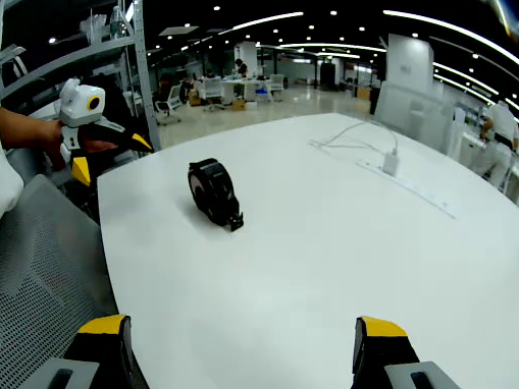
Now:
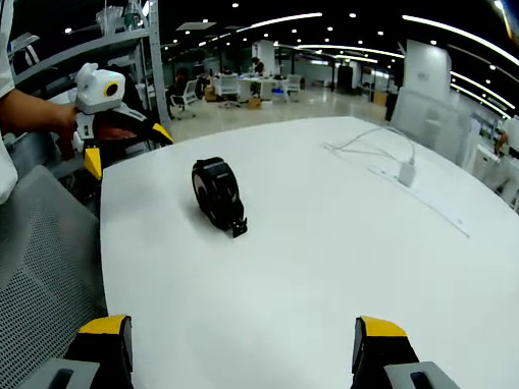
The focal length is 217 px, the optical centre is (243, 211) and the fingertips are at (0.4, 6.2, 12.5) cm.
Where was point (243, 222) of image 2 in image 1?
[239, 216]
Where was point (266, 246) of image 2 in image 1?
[262, 243]
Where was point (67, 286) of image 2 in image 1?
[74, 290]
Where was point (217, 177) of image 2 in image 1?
[213, 176]
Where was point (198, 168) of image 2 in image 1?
[194, 169]
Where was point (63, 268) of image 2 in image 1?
[69, 272]
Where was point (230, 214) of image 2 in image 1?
[227, 210]
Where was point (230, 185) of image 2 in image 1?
[226, 183]
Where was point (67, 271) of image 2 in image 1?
[73, 275]
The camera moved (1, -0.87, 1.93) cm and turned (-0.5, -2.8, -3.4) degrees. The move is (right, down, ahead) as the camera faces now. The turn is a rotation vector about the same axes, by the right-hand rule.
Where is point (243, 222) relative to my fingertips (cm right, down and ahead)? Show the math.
Same point in image 1: (239, 216)
Lens distortion: small
Corrected for the turn = (239, 216) rotated by (0.5, 2.8, 3.4) degrees = (249, 214)
Disparity in y = 214 - 222 = -8 px, too small to triangulate
Estimated depth ~ 29.2 cm
Right of the camera = (x - centre x) * depth / focal length = (243 - 243) * 29.2 / 217 = 0.0 cm
Down from the camera = (y - centre y) * depth / focal length = (222 - 211) * 29.2 / 217 = 1.5 cm
Offset = (right, down, depth) - fingertips = (0.0, 1.5, 29.2) - (0.4, 6.2, 12.5) = (-0.4, -4.7, 16.7) cm
If I closed now, would that point be between the fingertips? no
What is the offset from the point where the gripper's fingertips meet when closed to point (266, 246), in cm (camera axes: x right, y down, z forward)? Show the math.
Same point in image 1: (262, 243)
Lens distortion: small
Corrected for the turn = (262, 243) rotated by (0.5, 2.8, 3.4) degrees = (271, 243)
Disparity in x = 271 - 266 = 5 px, too small to triangulate
Estimated depth ~ 26.6 cm
Right of the camera = (x - centre x) * depth / focal length = (266 - 243) * 26.6 / 217 = 2.8 cm
Down from the camera = (y - centre y) * depth / focal length = (246 - 211) * 26.6 / 217 = 4.3 cm
Offset = (right, down, depth) - fingertips = (2.8, 4.3, 26.6) - (0.4, 6.2, 12.5) = (2.4, -1.9, 14.1) cm
If I closed now, would that point be between the fingertips? no
